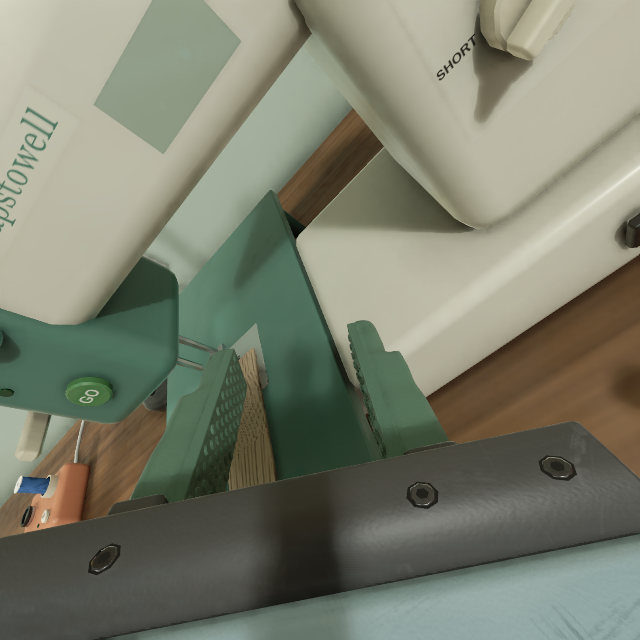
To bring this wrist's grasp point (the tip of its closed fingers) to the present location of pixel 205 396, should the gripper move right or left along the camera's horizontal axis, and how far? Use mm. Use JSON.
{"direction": "left", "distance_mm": 27}

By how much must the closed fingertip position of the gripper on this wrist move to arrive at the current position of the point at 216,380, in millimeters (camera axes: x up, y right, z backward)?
(-6, -26, 25)

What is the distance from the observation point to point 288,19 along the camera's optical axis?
0.126m

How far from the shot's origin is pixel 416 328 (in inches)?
8.49

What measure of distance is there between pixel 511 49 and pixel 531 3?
1.2 cm

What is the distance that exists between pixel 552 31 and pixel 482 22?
24 millimetres

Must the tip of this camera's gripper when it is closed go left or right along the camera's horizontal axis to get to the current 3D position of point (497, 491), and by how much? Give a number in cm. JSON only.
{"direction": "right", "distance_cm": 3.6}

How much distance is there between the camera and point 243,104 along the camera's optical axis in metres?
0.143

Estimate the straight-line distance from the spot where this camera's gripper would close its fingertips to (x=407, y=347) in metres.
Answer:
0.092

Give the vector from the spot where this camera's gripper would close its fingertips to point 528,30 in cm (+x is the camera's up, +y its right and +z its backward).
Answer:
(10.7, 7.6, 3.7)

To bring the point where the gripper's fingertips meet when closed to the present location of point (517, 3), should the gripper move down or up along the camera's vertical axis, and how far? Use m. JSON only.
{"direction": "up", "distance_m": 0.117}

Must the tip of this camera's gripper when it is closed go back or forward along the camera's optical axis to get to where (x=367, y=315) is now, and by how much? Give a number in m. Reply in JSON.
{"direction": "forward", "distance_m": 0.093}

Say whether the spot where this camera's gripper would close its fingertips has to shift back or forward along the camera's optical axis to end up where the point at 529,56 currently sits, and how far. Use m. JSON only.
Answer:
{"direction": "back", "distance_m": 0.034}

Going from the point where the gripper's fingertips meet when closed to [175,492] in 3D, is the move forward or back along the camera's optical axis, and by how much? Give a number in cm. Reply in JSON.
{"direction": "back", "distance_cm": 6.8}

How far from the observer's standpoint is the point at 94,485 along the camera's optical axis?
63.1cm

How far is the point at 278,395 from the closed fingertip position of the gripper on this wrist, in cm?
13.3

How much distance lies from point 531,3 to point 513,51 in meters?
0.013

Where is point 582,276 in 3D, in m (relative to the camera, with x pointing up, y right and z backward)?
(0.025, 0.153, -0.211)

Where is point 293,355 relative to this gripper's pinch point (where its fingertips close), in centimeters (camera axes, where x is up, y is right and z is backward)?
(-1.3, -1.1, -13.0)

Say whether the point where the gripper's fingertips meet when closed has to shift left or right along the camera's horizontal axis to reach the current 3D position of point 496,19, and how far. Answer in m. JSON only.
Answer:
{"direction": "right", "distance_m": 0.068}
